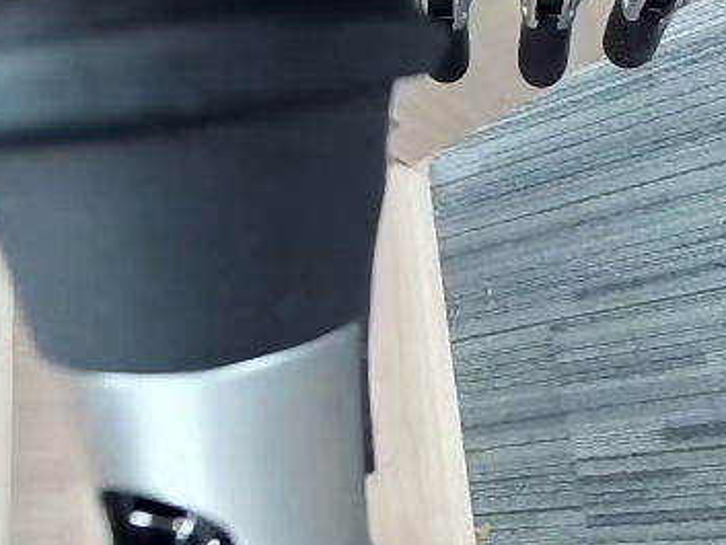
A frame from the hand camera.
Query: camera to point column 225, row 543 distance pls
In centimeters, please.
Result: 6.0 cm.
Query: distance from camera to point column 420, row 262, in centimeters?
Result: 69.5 cm.
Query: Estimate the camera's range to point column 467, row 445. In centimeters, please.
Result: 67.4 cm.
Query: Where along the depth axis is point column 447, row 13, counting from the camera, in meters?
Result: 0.148 m.
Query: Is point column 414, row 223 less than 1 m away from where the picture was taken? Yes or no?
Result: Yes.
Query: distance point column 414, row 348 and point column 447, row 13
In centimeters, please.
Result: 53.6 cm.
